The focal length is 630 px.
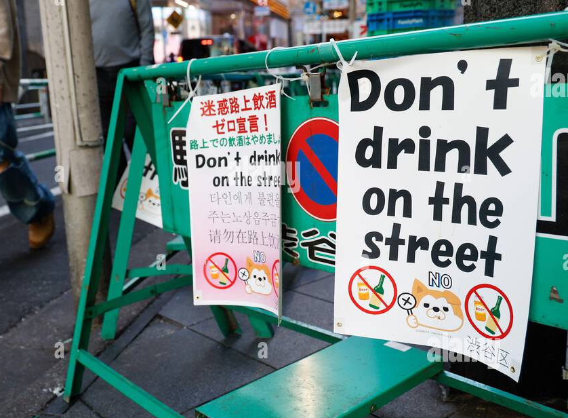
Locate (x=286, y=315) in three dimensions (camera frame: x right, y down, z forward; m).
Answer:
(0.01, 0.62, 3.65)

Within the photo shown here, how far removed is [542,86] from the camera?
1.52 m

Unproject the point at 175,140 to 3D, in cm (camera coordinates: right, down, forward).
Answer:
(-43, -27, 244)

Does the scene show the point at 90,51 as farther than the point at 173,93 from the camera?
Yes

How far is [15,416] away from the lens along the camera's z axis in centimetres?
265

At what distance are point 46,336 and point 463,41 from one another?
2.79m

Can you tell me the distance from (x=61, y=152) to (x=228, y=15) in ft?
149

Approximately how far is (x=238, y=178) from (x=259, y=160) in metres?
0.12

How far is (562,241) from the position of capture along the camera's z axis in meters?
1.58

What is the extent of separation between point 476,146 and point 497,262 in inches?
12.2

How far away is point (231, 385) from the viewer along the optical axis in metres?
2.86

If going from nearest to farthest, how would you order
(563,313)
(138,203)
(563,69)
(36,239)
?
1. (563,313)
2. (563,69)
3. (138,203)
4. (36,239)

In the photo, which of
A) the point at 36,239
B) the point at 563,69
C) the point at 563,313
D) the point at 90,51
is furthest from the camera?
the point at 36,239

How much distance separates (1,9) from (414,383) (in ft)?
11.3

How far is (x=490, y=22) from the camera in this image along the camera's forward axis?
1.54m

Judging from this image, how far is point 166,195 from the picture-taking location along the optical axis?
2.58 meters

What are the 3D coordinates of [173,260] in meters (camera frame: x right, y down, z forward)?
(-0.83, 0.38, 4.65)

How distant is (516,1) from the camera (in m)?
2.47

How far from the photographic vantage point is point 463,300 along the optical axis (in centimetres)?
172

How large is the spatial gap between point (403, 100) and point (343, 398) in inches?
35.9

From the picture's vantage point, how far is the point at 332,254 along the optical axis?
201cm

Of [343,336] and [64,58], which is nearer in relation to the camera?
[343,336]
